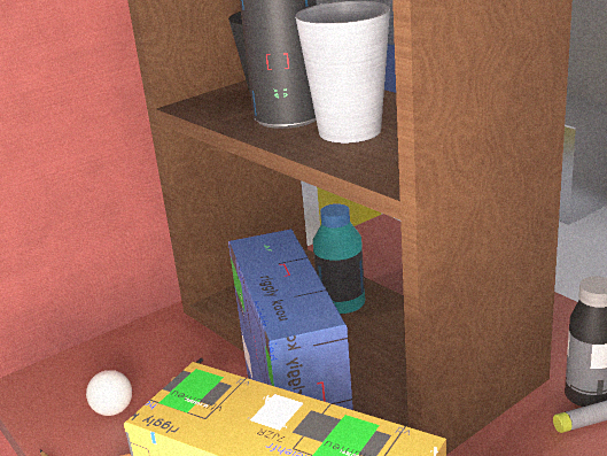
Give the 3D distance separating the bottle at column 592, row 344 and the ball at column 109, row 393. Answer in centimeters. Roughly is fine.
Roughly 44 cm
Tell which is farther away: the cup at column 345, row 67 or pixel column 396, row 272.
Pixel column 396, row 272
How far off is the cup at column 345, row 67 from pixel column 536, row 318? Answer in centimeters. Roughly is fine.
Roughly 28 cm
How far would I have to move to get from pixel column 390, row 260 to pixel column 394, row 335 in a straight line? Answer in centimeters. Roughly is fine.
Roughly 19 cm
